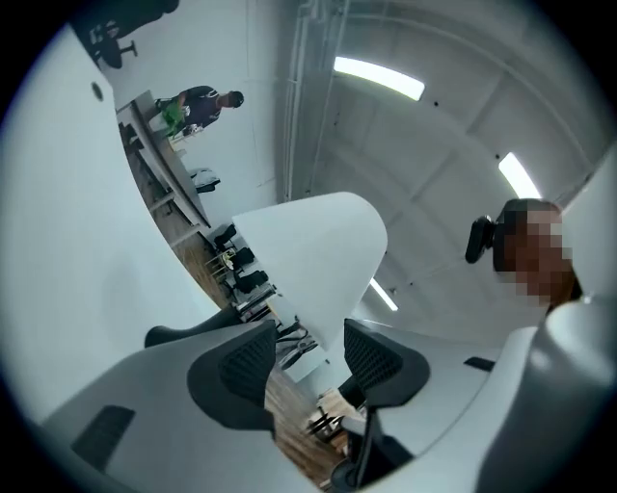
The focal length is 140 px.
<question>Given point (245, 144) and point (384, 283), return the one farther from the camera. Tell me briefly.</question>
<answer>My answer is point (384, 283).</answer>
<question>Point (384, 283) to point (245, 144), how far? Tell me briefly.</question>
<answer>Straight line: 519 cm.</answer>
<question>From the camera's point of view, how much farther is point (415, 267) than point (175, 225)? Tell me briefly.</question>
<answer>Roughly 93 cm.</answer>
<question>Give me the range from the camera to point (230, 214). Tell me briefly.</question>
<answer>I'd estimate 372 cm.</answer>
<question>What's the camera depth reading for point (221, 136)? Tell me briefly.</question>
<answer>Somewhere near 209 cm.</answer>
